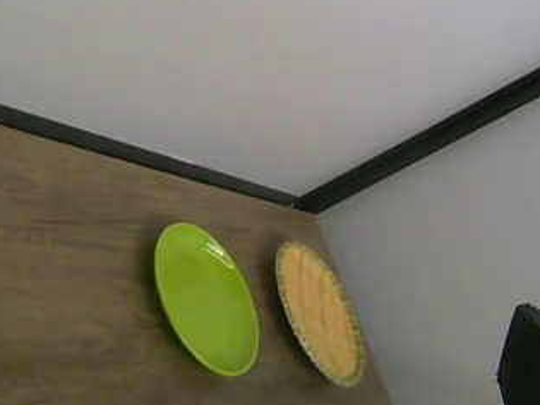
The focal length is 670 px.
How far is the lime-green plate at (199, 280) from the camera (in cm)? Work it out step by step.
Real size ≈ 15.0 cm
Edge pixels: (170, 227), (243, 373)
Size in pixels = √((243 - 170)² + (373 - 227)²) = 163 px
Distance from the camera = focal length · real size / size in pixels = 670 · 15.0 / 163 = 61.7 cm
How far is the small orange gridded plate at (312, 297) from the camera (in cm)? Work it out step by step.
Real size ≈ 17.7 cm
Edge pixels: (288, 242), (351, 385)
Size in pixels = √((351 - 288)² + (385 - 242)²) = 156 px
Distance from the camera = focal length · real size / size in pixels = 670 · 17.7 / 156 = 76.0 cm
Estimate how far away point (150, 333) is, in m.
0.57
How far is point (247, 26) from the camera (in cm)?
62.6
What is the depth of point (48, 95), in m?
0.62
